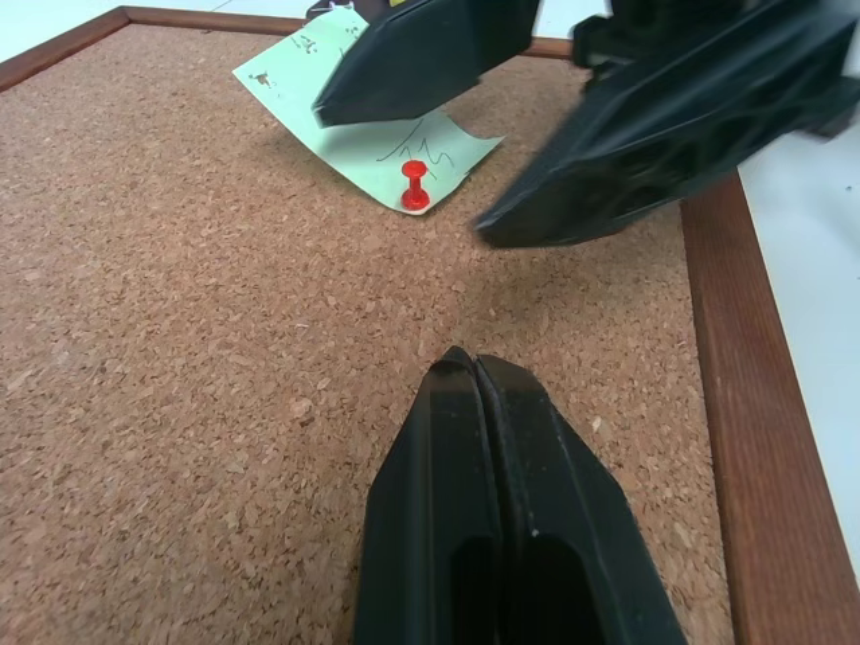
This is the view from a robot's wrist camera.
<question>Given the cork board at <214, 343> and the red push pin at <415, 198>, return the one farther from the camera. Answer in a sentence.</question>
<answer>The red push pin is farther.</answer>
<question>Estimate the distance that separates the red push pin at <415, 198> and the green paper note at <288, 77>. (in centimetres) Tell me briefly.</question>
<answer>Around 5.9 cm, point to point.</answer>
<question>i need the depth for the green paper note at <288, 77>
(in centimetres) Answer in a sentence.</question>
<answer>It's roughly 16.4 cm from the lens.</answer>
